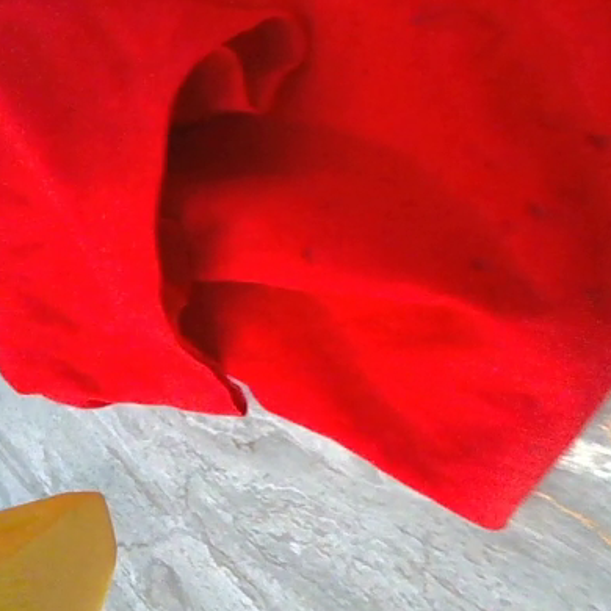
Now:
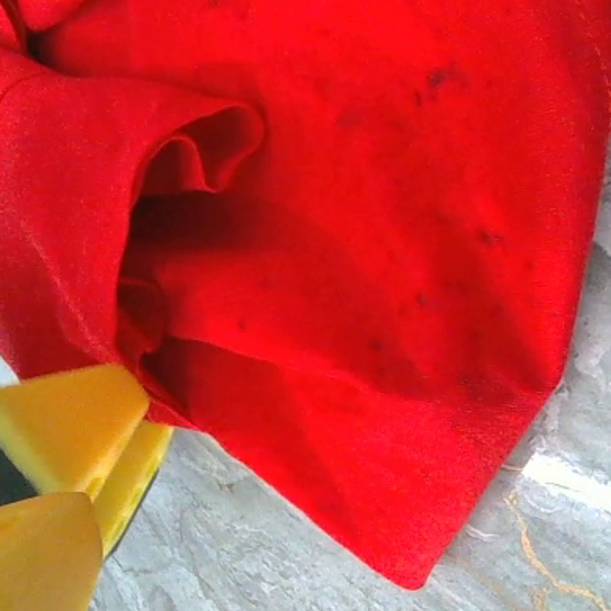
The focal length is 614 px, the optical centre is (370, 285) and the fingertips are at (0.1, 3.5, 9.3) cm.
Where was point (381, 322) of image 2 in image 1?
[479, 240]
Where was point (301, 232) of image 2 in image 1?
[357, 153]
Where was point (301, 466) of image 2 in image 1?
[361, 410]
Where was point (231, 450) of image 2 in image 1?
[269, 402]
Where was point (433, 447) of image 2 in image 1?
[542, 372]
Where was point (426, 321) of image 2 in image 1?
[545, 233]
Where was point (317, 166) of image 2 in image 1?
[382, 76]
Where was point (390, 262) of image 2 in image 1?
[488, 173]
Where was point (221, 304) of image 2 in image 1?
[268, 238]
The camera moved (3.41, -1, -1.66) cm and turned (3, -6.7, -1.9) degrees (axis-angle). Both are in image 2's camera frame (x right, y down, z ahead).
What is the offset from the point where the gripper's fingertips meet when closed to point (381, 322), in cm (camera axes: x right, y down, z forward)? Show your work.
Same point in image 1: (479, 240)
Lens distortion: small
Without the rotation = (479, 240) rotated by (-3, 6.7, 1.9) degrees = (556, 276)
Disparity in x = 556 - 381 = 175 px
Pixels from centre = 556 - 370 = 186 px
Depth = (focal length × move right - pixels from centre × move ahead) / disparity = (614 × 3.41 - 186 × (-1.66)) / 175 = (2093.74 - (-308.76)) / 175 = 2402.5 / 175 = 13.7 cm
Right of the camera = (x - centre x) × depth / focal length = (381 - 370) × 13.7 / 614 = 0.2 cm
Down from the camera = (y - centre y) × depth / focal length = (322 - 285) × 13.7 / 614 = 0.8 cm
From the fingertips = (right, down, depth) - fingertips = (0.2, 0.8, 13.7) - (0.1, 3.5, 9.3) = (0.1, -2.7, 4.4) cm
Between the fingers? no
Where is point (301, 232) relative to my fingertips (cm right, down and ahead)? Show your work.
Same point in image 1: (357, 153)
Lens distortion: small
Without the rotation = (357, 153) rotated by (-3, 6.7, 1.9) degrees = (433, 187)
Disparity in x = 433 - 301 = 132 px
Pixels from centre = 433 - 370 = 63 px
Depth = (focal length × move right - pixels from centre × move ahead) / disparity = (614 × 3.41 - 63 × (-1.66)) / 132 = (2093.74 - (-104.58)) / 132 = 2198.32 / 132 = 16.7 cm
Right of the camera = (x - centre x) × depth / focal length = (301 - 370) × 16.7 / 614 = -1.9 cm
Down from the camera = (y - centre y) × depth / focal length = (232 - 285) × 16.7 / 614 = -1.4 cm
From the fingertips = (right, down, depth) - fingertips = (-1.9, -1.4, 16.7) - (0.1, 3.5, 9.3) = (-2.0, -4.9, 7.4) cm
Between the fingers? no
